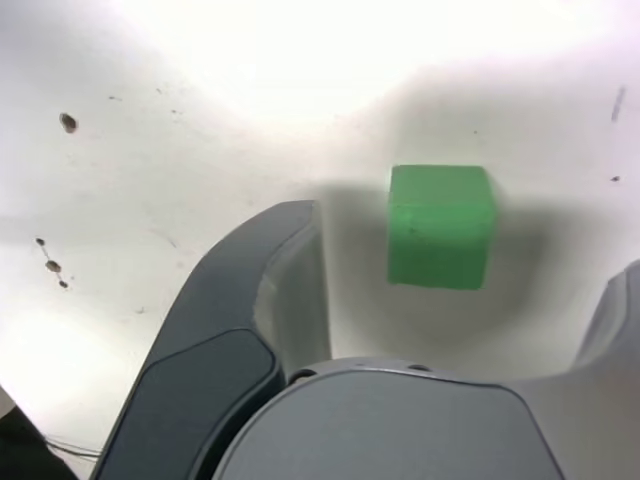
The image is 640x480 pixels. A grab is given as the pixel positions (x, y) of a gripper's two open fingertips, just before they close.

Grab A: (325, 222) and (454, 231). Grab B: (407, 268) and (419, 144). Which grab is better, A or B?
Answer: B

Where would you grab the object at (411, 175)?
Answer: [[367, 208], [505, 217]]

